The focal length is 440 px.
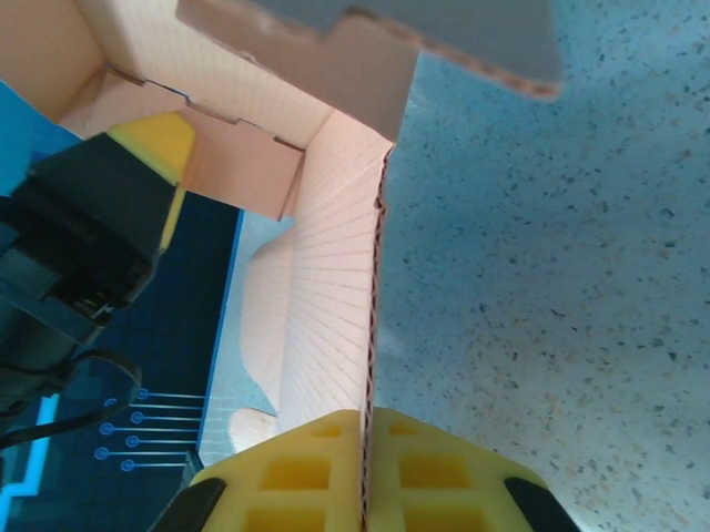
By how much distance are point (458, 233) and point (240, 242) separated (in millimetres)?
494

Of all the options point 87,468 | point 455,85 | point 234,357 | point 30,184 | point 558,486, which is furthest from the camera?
point 87,468

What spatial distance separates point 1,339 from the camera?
177mm

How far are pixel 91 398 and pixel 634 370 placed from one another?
2.328 feet

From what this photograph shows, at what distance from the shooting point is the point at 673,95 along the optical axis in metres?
0.146

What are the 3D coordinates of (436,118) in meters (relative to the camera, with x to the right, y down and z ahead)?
(0.049, -0.094, 0.266)

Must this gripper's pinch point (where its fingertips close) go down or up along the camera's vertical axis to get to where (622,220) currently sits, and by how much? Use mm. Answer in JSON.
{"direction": "up", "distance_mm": 53}

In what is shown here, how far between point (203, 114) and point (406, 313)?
0.152m

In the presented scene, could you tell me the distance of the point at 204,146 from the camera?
21.5 cm

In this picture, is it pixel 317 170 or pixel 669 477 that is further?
pixel 317 170

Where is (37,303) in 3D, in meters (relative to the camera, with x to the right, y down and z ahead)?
(-0.119, 0.012, 0.160)

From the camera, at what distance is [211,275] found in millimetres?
726

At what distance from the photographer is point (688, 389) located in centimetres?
12.6

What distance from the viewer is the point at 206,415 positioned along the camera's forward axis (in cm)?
63.4

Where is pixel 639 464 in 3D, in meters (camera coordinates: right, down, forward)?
(0.088, 0.060, 0.133)

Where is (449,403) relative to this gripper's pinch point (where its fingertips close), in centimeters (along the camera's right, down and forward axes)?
(4.4, 3.0, 11.7)

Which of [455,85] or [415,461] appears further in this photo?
[455,85]

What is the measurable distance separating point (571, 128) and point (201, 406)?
2.283 ft

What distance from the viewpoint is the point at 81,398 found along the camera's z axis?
63.0cm

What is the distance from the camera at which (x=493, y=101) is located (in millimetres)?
225

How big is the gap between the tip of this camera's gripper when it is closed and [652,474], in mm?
99

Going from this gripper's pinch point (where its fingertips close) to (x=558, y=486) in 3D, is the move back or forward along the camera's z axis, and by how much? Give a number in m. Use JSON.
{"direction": "forward", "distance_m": 0.061}

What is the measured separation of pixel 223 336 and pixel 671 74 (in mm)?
608

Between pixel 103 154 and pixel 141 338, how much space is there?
56.4cm

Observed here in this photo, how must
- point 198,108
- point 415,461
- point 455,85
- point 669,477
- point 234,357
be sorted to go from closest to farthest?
1. point 415,461
2. point 669,477
3. point 198,108
4. point 455,85
5. point 234,357

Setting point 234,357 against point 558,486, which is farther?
point 234,357

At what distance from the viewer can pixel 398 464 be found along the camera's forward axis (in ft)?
0.226
